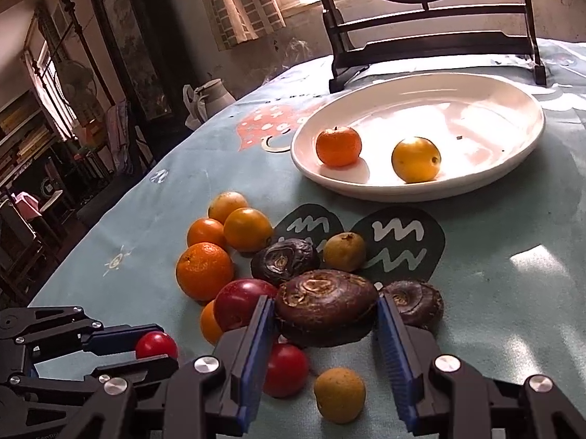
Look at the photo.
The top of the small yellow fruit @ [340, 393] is 19 mm above the table.
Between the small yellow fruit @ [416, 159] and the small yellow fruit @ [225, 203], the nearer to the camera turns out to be the small yellow fruit @ [416, 159].
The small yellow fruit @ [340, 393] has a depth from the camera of 133 mm.
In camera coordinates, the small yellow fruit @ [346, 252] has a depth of 206 mm.
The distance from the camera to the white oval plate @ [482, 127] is 289 mm.
